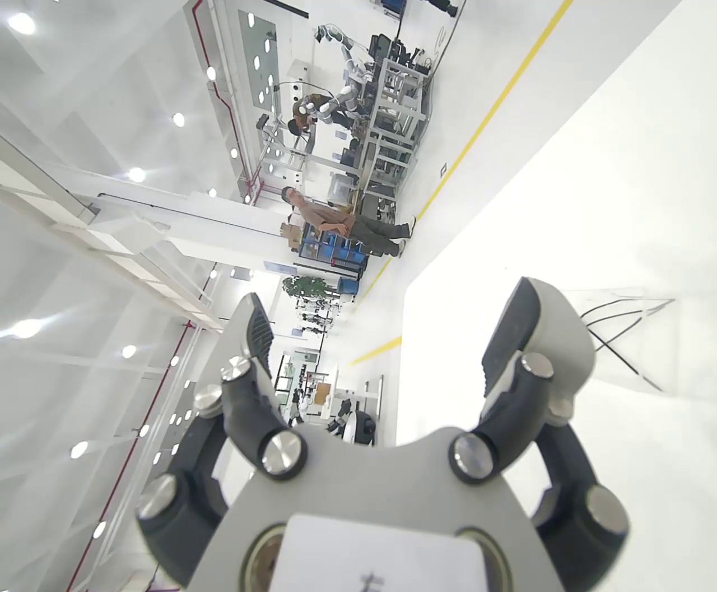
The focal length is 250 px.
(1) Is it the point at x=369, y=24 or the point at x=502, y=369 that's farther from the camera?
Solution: The point at x=369, y=24
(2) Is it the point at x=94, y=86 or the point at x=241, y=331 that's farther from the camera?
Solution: The point at x=94, y=86
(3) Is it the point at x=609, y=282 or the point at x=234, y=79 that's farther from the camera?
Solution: The point at x=234, y=79
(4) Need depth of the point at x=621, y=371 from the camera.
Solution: 25.6 cm
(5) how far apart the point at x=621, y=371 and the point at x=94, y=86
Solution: 550.5 cm
